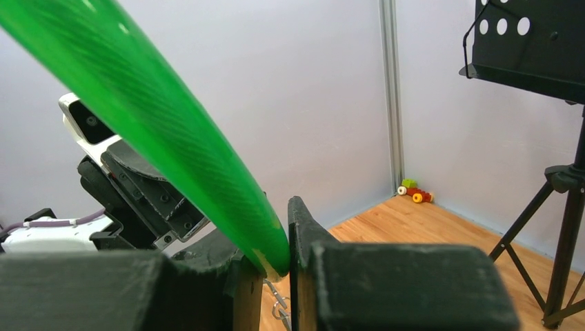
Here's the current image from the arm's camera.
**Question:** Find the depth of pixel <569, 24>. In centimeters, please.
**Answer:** ~33.1 centimeters

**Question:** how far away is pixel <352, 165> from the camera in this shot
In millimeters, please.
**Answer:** ~928 millimeters

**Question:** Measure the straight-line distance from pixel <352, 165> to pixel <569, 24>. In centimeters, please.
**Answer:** ~62.9 centimeters

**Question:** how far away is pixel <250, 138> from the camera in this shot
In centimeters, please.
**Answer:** ~76.6 centimeters

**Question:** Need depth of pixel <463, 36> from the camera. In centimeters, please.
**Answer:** ~66.5 centimeters

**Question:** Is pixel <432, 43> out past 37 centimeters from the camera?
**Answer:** Yes

